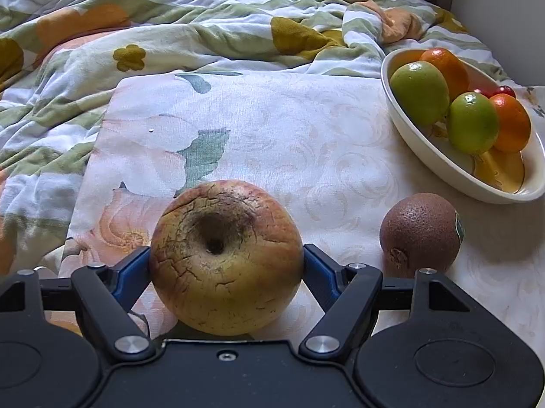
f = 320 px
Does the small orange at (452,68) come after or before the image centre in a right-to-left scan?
Before
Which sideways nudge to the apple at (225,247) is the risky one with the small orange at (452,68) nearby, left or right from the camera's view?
Right
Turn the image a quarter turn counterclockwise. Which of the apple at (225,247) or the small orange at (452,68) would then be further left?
The small orange
